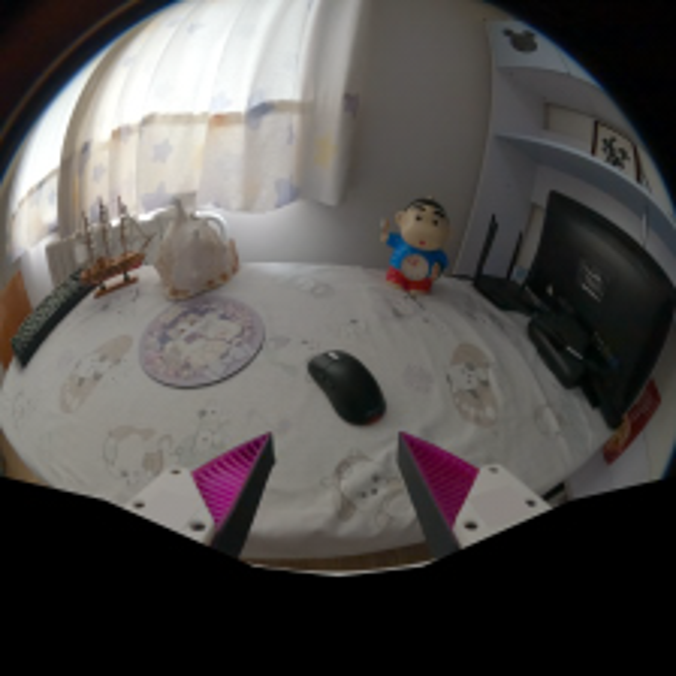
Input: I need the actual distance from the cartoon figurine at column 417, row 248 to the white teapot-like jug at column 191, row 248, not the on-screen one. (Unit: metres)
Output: 0.464 metres
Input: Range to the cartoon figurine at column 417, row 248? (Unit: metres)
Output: 0.535 metres
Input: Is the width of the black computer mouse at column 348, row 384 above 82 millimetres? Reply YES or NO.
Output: NO
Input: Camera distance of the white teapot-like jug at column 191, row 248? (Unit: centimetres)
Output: 42.1 centimetres
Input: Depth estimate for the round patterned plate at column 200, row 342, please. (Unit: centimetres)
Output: 37.7 centimetres
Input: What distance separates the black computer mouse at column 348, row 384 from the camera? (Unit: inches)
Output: 12.8 inches
